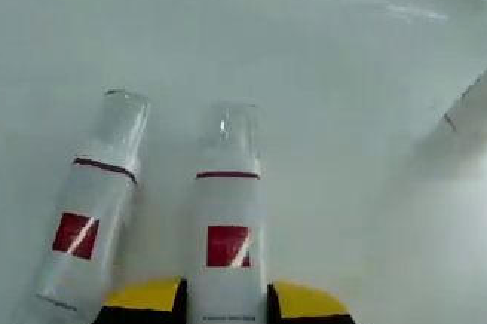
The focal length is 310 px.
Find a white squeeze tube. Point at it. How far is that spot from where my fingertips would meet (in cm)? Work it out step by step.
Where the fingertips would meet: pixel (224, 261), depth ≈ 12.4 cm
White squeeze tube: pixel (227, 260), depth ≈ 10.2 cm
Ahead = object depth - fingertip depth = 10.2 - 12.4 = -2.2 cm
Right of the fingertips ≈ 0.2 cm
Down from the fingertips ≈ -0.9 cm
Distance = √(ahead² + right² + down²) = √((-2.2)² + 0.2² + (-0.9)²) = 2.4 cm
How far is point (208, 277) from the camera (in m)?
0.10
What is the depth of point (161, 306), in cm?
8.5
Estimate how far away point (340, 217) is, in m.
0.17
